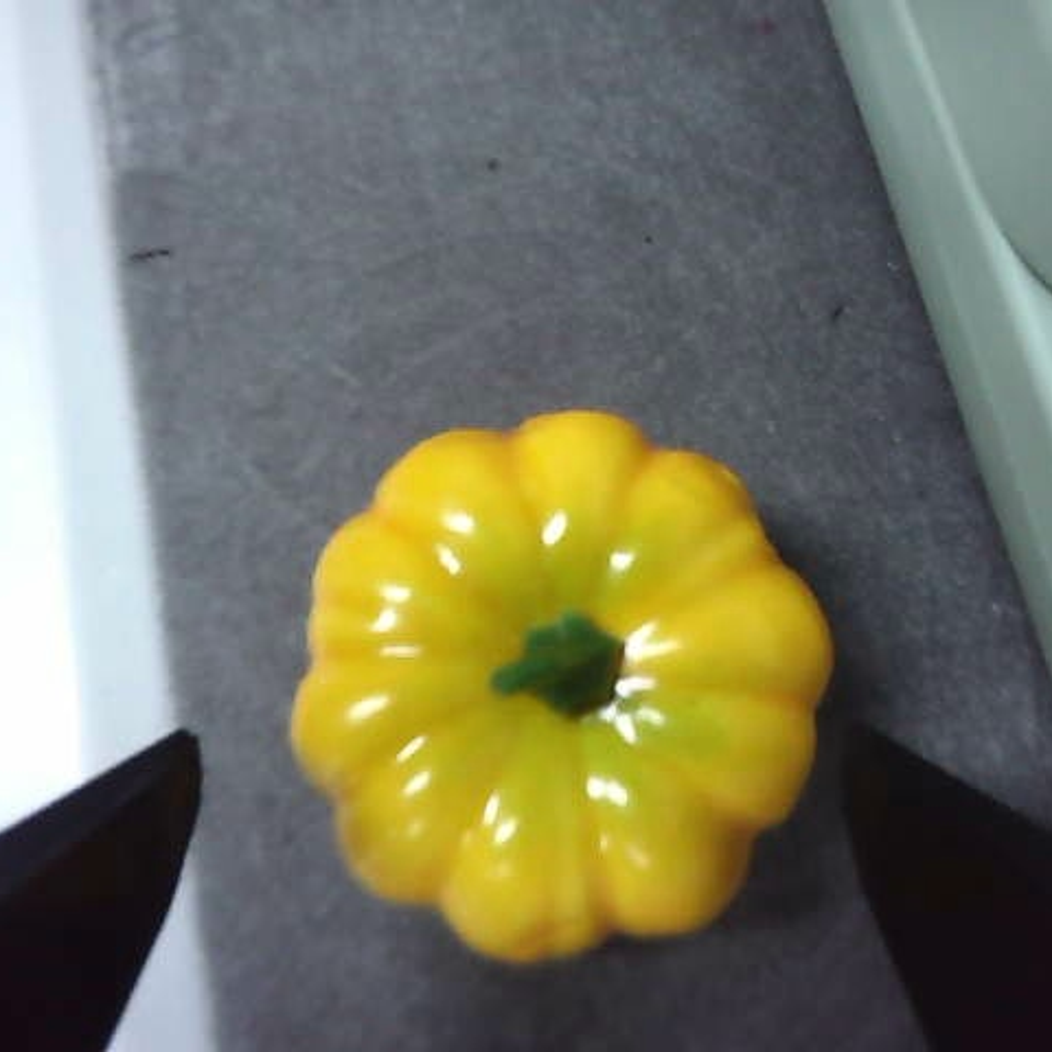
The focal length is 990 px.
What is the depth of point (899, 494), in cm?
18.9
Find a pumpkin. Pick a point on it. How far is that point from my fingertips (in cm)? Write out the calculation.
Where the fingertips would meet: pixel (527, 760), depth ≈ 12.3 cm
Pumpkin: pixel (566, 682), depth ≈ 12.9 cm
Ahead = object depth − fingertip depth = 12.9 − 12.3 = 0.6 cm
Right of the fingertips ≈ 0.5 cm
Down from the fingertips ≈ -0.9 cm
Total distance = √(ahead² + right² + down²) = √(0.6² + 0.5² + (-0.9)²) = 1.2 cm
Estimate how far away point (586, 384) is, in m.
0.20
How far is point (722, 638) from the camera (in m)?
0.13
